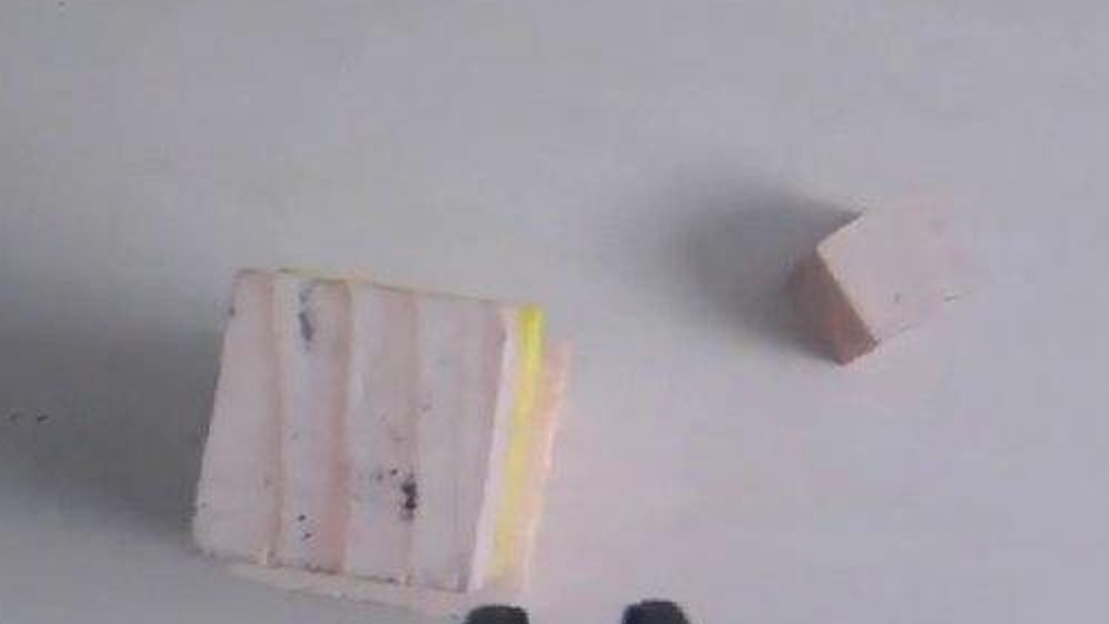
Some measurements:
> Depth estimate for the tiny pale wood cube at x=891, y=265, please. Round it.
35 cm
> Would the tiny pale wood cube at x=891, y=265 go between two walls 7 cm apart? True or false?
true
